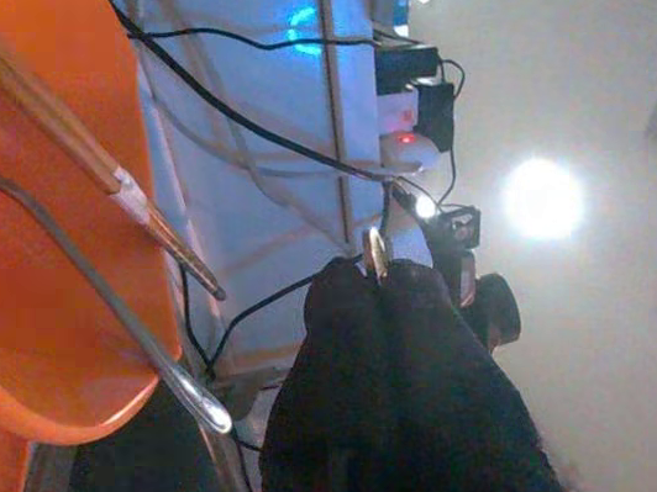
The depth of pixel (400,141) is 0.496 m.
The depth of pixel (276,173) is 0.487 m.
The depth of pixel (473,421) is 0.059 m.
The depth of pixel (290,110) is 0.449 m.
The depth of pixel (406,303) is 0.079 m.
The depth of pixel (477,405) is 0.060 m.
